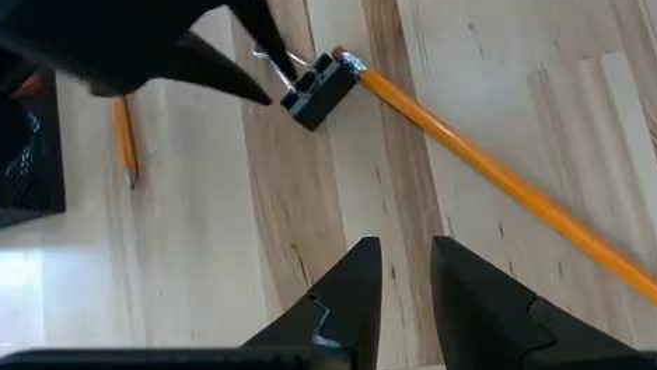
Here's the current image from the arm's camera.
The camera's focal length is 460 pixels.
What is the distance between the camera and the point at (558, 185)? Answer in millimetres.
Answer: around 178 mm
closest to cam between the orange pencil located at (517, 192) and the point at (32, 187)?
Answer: the orange pencil located at (517, 192)
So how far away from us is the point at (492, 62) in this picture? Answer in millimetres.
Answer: around 194 mm
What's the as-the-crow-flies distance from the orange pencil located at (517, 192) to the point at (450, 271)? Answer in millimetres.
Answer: around 112 mm
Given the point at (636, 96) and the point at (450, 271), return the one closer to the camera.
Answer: the point at (450, 271)
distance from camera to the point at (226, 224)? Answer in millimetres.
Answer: around 231 mm
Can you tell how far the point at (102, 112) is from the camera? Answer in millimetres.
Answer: around 267 mm
